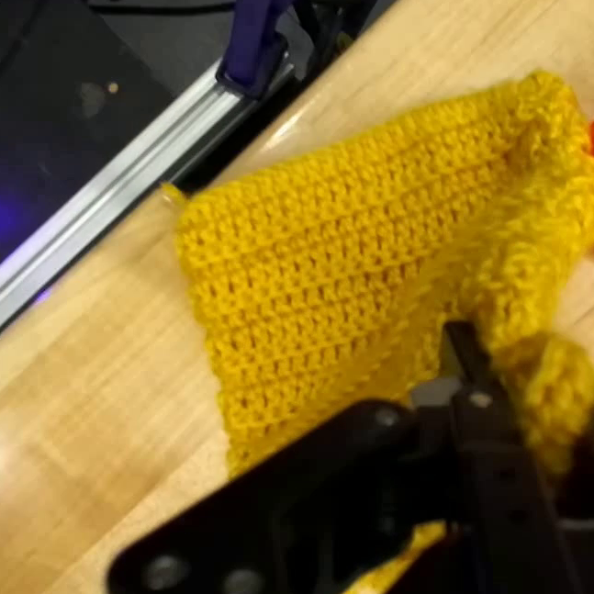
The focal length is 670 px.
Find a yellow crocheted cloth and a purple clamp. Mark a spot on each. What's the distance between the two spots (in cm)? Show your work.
Yellow crocheted cloth: at (426, 225), depth: about 25.8 cm
Purple clamp: at (251, 55), depth: about 33.3 cm
Offset across the image: about 12.4 cm
Depth offset = 33.3 - 25.8 = 7.5 cm
Total distance = sqrt(offset across the image^2 + depth offset^2) = sqrt(12.4^2 + 7.5^2) = 14.5 cm
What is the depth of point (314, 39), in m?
0.41
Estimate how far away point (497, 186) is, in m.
0.25
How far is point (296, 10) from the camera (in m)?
0.38
